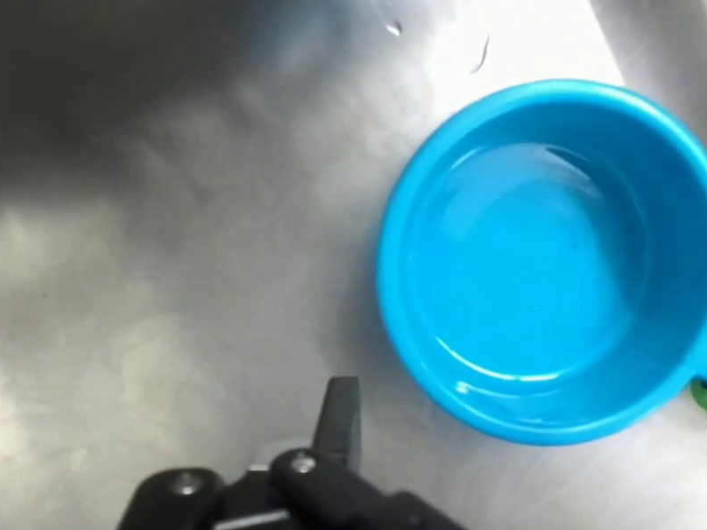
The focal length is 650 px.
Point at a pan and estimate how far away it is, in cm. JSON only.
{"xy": [541, 258], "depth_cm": 24.4}
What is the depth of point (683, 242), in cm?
22.1
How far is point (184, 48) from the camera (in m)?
0.221
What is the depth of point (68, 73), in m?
0.220
